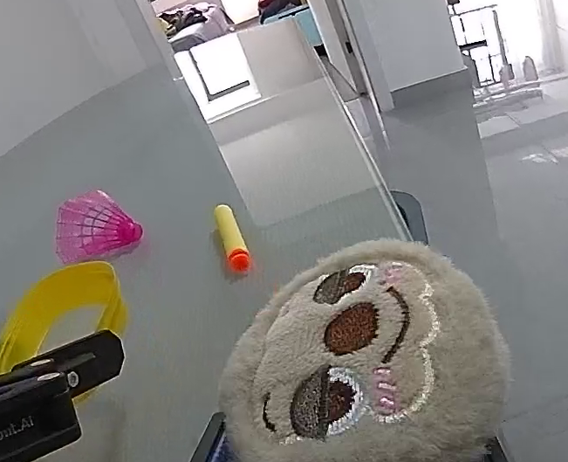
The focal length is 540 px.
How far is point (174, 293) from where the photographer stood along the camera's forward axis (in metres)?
0.33

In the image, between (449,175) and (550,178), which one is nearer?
(550,178)

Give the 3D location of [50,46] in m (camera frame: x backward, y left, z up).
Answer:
(-1.921, 0.940, 0.754)

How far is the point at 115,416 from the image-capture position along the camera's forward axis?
0.849ft

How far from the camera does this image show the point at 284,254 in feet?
1.04

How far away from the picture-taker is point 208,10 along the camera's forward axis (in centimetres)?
435.8

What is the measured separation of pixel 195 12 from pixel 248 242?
14.443 feet

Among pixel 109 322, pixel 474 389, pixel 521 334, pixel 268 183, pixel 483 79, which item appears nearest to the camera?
pixel 474 389

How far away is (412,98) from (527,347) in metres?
1.58

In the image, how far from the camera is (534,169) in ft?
5.26

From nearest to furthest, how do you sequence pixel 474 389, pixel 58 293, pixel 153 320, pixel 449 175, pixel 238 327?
pixel 474 389
pixel 58 293
pixel 238 327
pixel 153 320
pixel 449 175

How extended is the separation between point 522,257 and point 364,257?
1.32 m

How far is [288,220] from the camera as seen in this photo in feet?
1.14

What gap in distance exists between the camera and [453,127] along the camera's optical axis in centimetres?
203.1

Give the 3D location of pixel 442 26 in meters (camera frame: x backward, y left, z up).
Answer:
(-2.204, -0.676, 0.929)

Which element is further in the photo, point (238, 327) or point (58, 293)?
point (238, 327)

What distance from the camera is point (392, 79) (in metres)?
2.33

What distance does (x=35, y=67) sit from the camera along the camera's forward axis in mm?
1830

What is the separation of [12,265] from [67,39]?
72.55 inches

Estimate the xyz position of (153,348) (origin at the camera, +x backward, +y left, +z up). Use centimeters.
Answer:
(-29.2, 7.4, -6.4)

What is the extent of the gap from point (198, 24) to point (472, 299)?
4440mm

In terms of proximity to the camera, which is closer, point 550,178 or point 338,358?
point 338,358

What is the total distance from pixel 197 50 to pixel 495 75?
176.3cm
